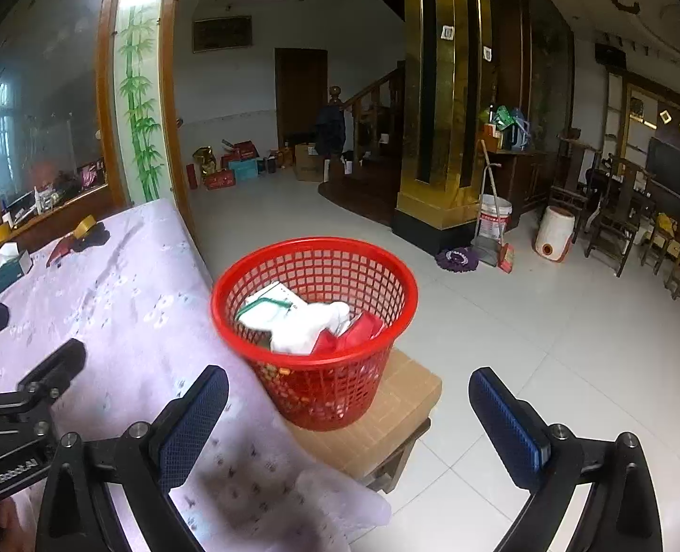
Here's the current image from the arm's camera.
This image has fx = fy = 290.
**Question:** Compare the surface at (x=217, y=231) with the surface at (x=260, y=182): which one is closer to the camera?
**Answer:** The surface at (x=217, y=231).

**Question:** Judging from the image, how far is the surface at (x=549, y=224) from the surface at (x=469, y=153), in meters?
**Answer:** 0.91 m.

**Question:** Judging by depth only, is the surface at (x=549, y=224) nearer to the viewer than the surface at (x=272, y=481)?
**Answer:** No.

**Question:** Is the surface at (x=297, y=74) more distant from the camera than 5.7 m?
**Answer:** No.

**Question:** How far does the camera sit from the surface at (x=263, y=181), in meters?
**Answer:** 3.79 m.

